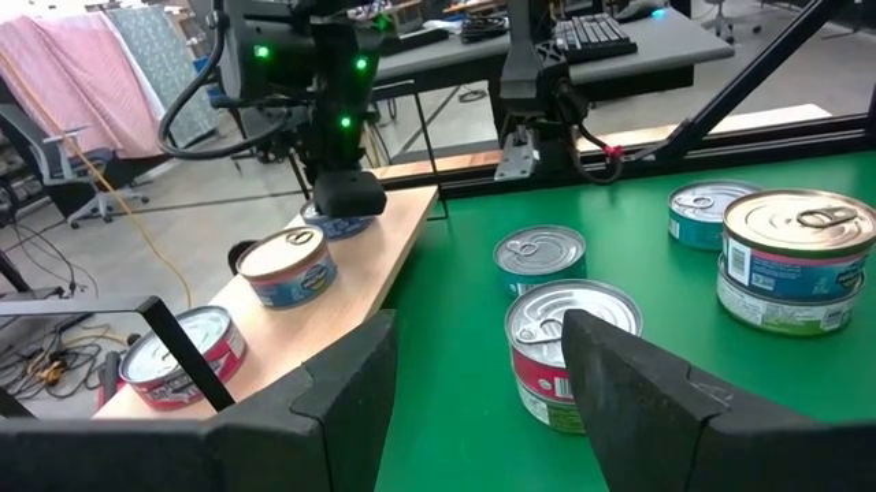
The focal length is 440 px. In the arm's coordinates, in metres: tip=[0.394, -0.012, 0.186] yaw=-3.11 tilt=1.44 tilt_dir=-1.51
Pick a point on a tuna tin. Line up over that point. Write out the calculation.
Tuna tin: pixel (288, 267)
Going straight down, the gripper lands: below the image
Error right in the image ~ -0.168 m
Error up in the image ~ 0.250 m
Image right, in the arm's axes = (cos(yaw), sin(yaw)) = (cos(-3.11), sin(-3.11)) = (-1.000, -0.032)
Image up, in the arm's axes = (-sin(yaw), cos(yaw)) = (0.032, -1.000)
Move = error right * image right + error up * image up = -0.168 * (-1.000, -0.032) + 0.250 * (0.032, -1.000) = (0.176, -0.245) m
Target = tip + move = (0.394, -0.012) + (0.176, -0.245) = (0.570, -0.257) m
Distance to move = sqrt(0.176**2 + (-0.245)**2) = 0.302 m
Lined up already (within 0.02 m)? 0.302 >= 0.02, so no
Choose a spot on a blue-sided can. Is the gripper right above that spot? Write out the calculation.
Blue-sided can: pixel (701, 200)
Going straight down, the gripper lands: below the image
Error right in the image ~ 0.220 m
Error up in the image ~ 0.313 m
Image right, in the arm's axes = (cos(yaw), sin(yaw)) = (cos(-3.11), sin(-3.11)) = (-1.000, -0.032)
Image up, in the arm's axes = (-sin(yaw), cos(yaw)) = (0.032, -1.000)
Move = error right * image right + error up * image up = 0.220 * (-1.000, -0.032) + 0.313 * (0.032, -1.000) = (-0.210, -0.320) m
Target = tip + move = (0.394, -0.012) + (-0.210, -0.320) = (0.184, -0.332) m
Distance to move = sqrt((-0.210)**2 + (-0.320)**2) = 0.383 m
Lined up (within 0.02 m)? 0.383 >= 0.02, so no
